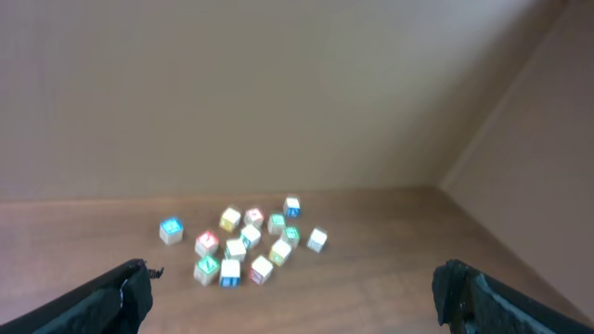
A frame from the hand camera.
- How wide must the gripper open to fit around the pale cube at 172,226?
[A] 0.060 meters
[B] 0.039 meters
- B
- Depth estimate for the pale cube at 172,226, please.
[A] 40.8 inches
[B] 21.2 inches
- B
